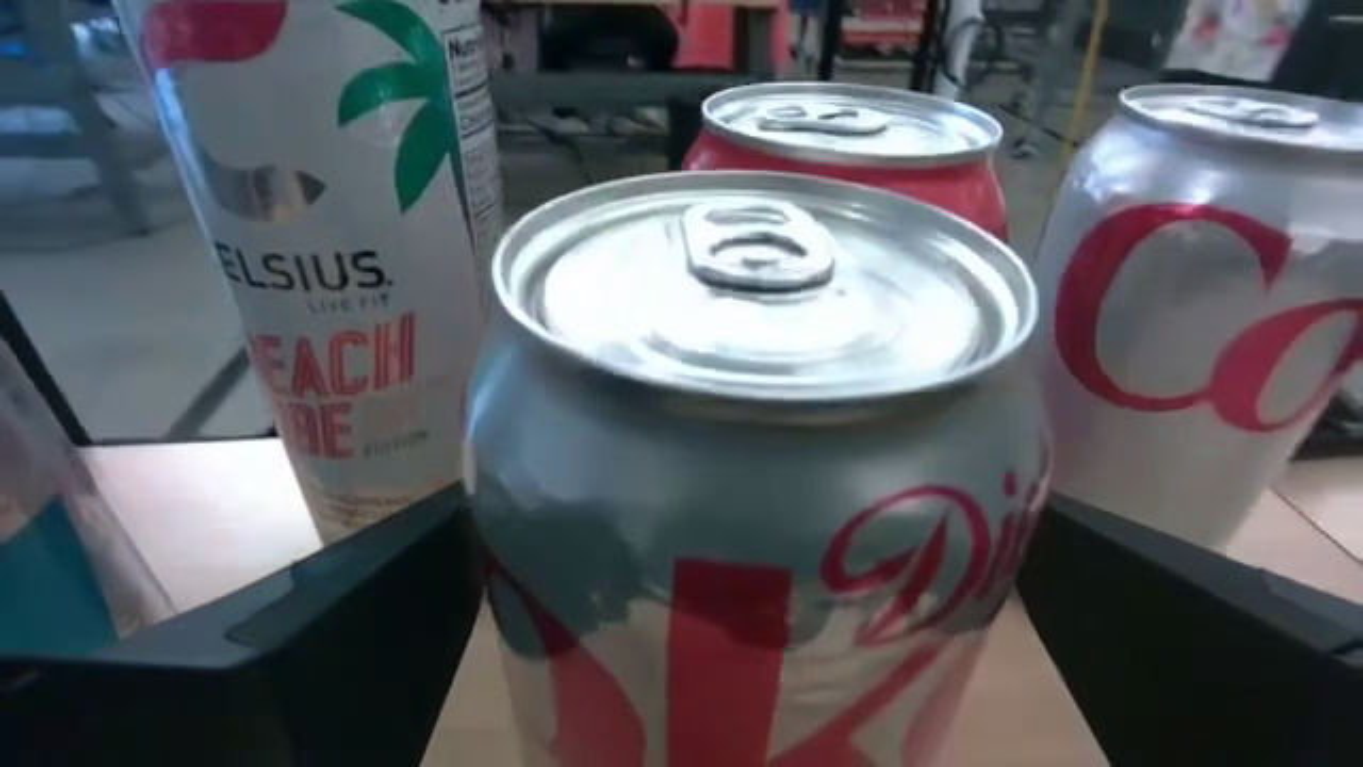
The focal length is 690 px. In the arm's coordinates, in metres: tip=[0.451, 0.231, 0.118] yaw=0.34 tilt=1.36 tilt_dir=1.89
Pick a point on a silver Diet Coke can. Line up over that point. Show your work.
Silver Diet Coke can: pixel (757, 459)
Spot straight below the gripper: (751, 510)
Gap right in the image ~ -0.006 m
Gap up in the image ~ -0.033 m, ignoring height (the point only appears above the landing spot because of the viewpoint)
Image right, in the arm's axes = (cos(yaw), sin(yaw)) = (cos(0.34), sin(0.34)) = (0.943, 0.333)
Image up, in the arm's axes = (-sin(yaw), cos(yaw)) = (-0.333, 0.943)
Move = gap right * image right + gap up * image up = -0.006 * (0.943, 0.333) + (-0.033) * (-0.333, 0.943) = (0.005, -0.033) m
New position = tip + move = (0.451, 0.231) + (0.005, -0.033) = (0.456, 0.198) m
Distance to move = sqrt(0.005**2 + (-0.033)**2) = 0.033 m
Lined up before the move (within 0.02 m)? 0.033 >= 0.02, so no
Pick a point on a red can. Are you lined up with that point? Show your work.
Red can: pixel (852, 139)
Spot straight below the gripper: (751, 510)
Gap right in the image ~ 0.013 m
Gap up in the image ~ 0.037 m
Image right, in the arm's axes = (cos(yaw), sin(yaw)) = (cos(0.34), sin(0.34)) = (0.943, 0.333)
Image up, in the arm's axes = (-sin(yaw), cos(yaw)) = (-0.333, 0.943)
Move = gap right * image right + gap up * image up = 0.013 * (0.943, 0.333) + 0.037 * (-0.333, 0.943) = (0.000, 0.039) m
New position = tip + move = (0.451, 0.231) + (0.000, 0.039) = (0.451, 0.270) m
Distance to move = sqrt(0.000**2 + 0.039**2) = 0.039 m
Lined up (within 0.02 m)? 0.039 >= 0.02, so no
